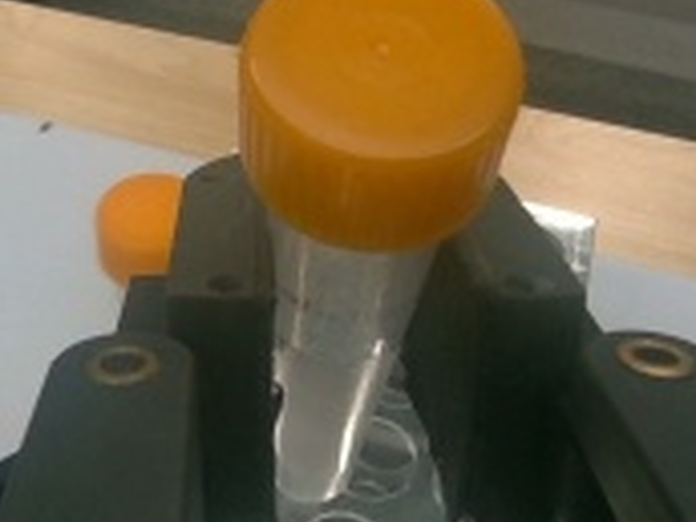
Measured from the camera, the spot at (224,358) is 7.7 centimetres away.
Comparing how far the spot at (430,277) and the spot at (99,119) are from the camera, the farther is the spot at (99,119).
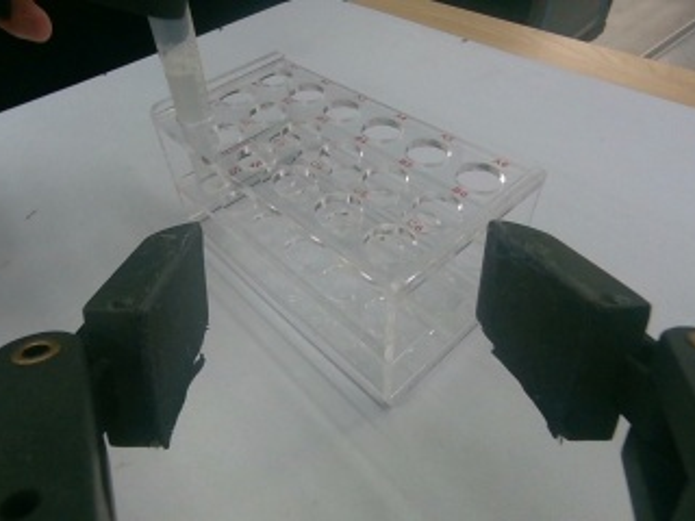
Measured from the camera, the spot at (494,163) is 18.0 centimetres away.
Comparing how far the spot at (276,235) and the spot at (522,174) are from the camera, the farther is the spot at (276,235).
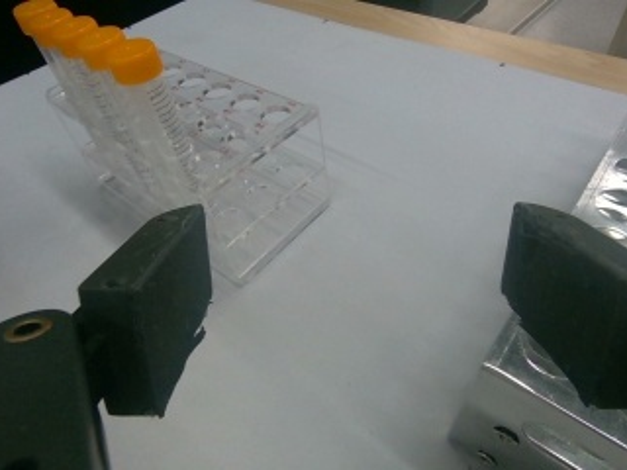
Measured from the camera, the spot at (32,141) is 36.2 centimetres away.
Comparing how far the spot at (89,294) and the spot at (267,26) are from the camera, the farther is the spot at (267,26).
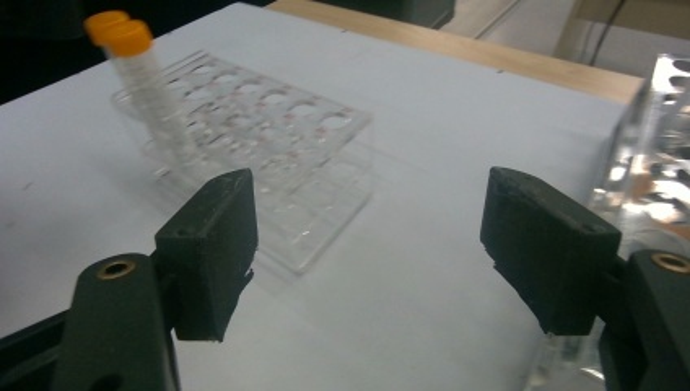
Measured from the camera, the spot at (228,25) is 47.7 centimetres away.
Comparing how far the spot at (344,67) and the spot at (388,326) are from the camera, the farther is the spot at (344,67).
